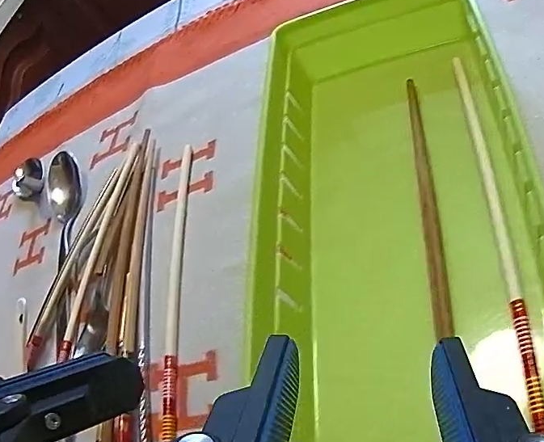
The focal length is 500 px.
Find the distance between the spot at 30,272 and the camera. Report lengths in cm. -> 37.9 centimetres
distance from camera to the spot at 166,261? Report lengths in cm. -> 29.8 centimetres
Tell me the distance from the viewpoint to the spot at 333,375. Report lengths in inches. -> 8.1 inches
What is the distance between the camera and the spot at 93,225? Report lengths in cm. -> 34.7 centimetres
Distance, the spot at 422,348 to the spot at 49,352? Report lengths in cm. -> 25.2 centimetres
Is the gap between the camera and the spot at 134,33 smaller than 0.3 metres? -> No
